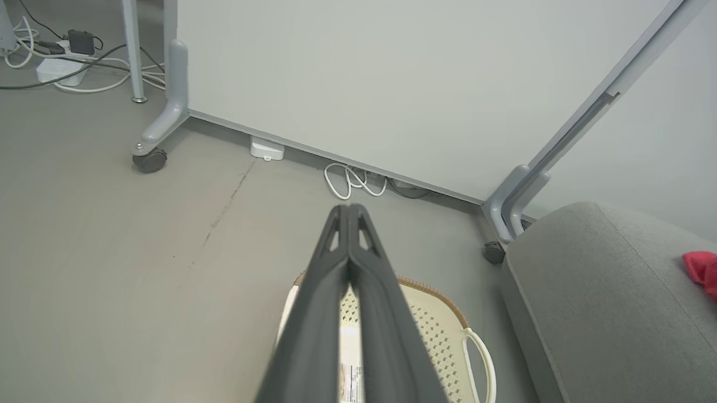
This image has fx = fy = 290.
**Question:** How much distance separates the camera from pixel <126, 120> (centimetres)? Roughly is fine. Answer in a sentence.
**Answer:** Seen from the camera, pixel <126, 120> lies at a depth of 72 cm.

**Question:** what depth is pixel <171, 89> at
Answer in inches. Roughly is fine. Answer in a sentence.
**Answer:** Along the camera's viewing axis, pixel <171, 89> is 26 in out.

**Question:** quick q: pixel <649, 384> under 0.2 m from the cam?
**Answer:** no

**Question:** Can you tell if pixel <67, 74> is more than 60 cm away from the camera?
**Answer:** yes

